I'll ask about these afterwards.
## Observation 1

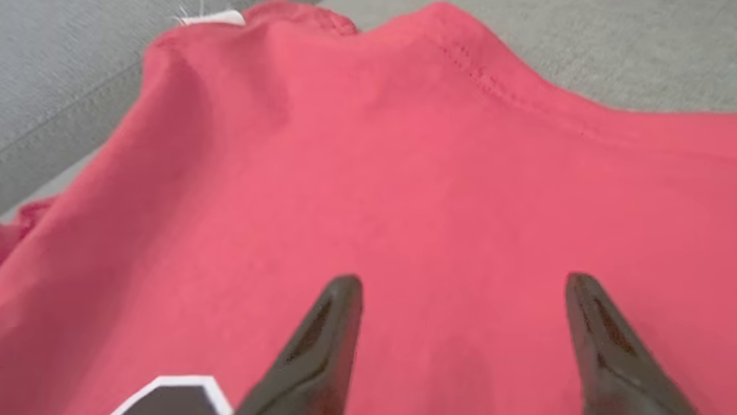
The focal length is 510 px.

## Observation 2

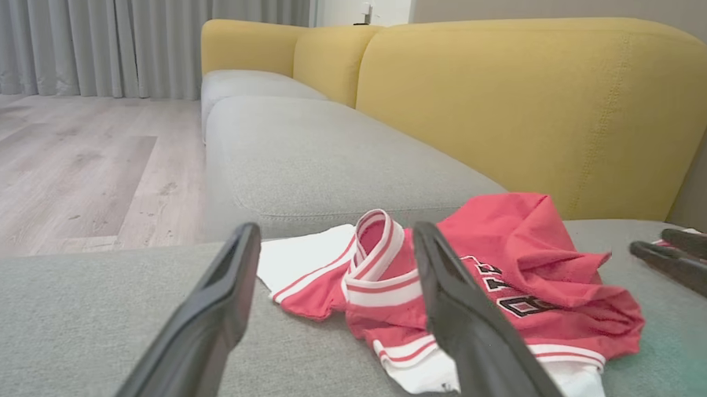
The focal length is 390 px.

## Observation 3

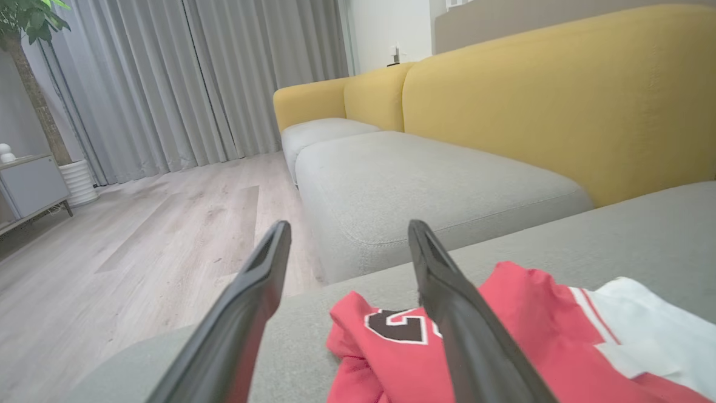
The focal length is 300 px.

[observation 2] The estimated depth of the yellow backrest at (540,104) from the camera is 77.1 cm.
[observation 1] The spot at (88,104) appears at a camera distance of 38.9 cm.
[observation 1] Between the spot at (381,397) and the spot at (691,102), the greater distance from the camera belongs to the spot at (691,102).
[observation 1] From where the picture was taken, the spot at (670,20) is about 20.5 cm away.
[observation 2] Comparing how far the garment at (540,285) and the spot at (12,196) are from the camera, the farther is the spot at (12,196).
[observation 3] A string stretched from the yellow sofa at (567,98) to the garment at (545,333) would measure 68.7 cm.
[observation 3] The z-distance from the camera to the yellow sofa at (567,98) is 70.0 cm.
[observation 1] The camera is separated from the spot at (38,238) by 16.7 cm.
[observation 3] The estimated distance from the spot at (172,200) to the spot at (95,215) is 57.7 cm.
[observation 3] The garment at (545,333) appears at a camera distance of 21.9 cm.
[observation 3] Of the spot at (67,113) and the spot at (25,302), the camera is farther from the spot at (67,113).
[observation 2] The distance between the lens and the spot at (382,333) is 25.5 cm.
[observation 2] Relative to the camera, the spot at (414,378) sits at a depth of 22.7 cm.
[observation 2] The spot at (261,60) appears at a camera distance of 263.8 cm.
